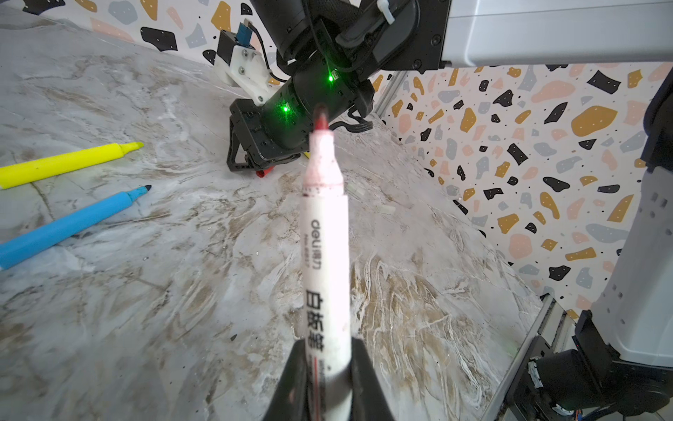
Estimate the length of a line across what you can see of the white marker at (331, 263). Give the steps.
Actual span ≈ 1.3 cm
Opposite edges: (302, 264), (349, 263)
Span in pixels = √((349 − 302)² + (264 − 263)²) = 47 px
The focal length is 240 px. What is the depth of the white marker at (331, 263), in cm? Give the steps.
Distance = focal length × actual span / span in pixels = 240 × 1.3 / 47 = 6.6 cm
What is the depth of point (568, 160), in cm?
54.3
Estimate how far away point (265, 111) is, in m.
0.262
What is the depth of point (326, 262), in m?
0.062
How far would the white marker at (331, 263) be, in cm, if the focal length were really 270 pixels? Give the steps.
Distance = focal length × actual span / span in pixels = 270 × 1.3 / 47 = 7.5 cm
